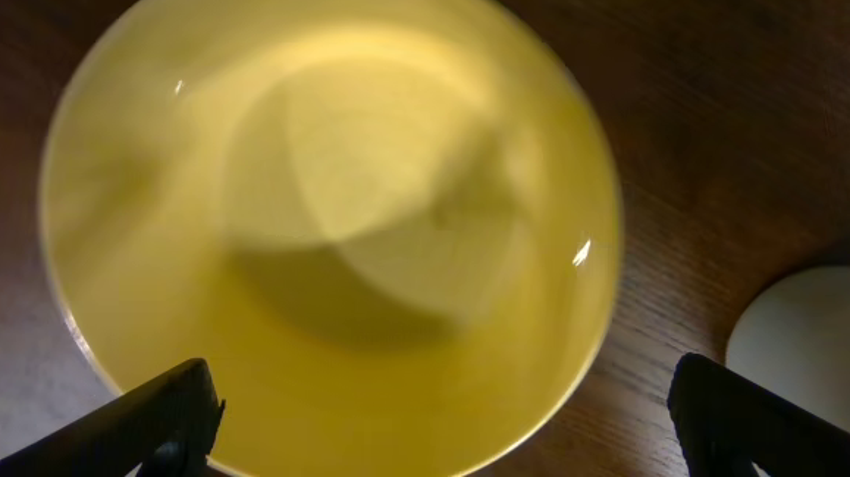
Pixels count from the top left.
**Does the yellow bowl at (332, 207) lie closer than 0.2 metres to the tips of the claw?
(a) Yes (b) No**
a

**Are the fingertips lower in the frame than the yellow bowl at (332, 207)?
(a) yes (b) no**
a

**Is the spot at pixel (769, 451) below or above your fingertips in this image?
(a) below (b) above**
a

